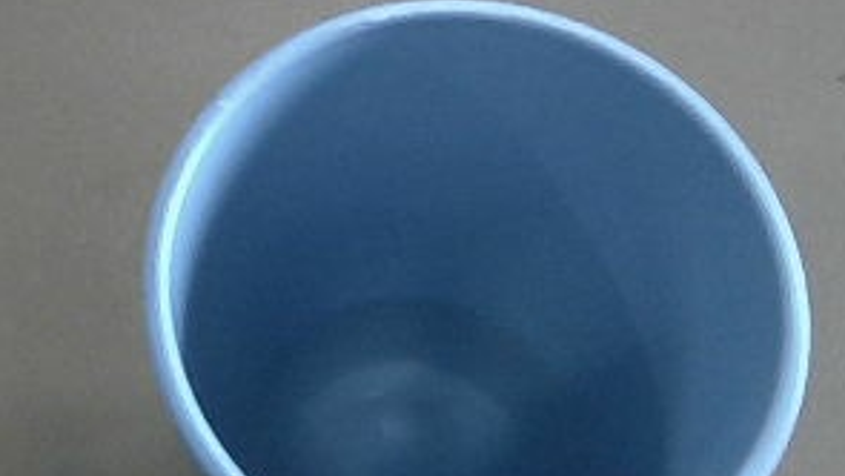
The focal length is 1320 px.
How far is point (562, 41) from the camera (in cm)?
17.3
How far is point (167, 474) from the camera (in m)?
0.250
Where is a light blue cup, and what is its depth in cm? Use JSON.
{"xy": [482, 325], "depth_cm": 23.9}
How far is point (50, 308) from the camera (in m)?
0.265
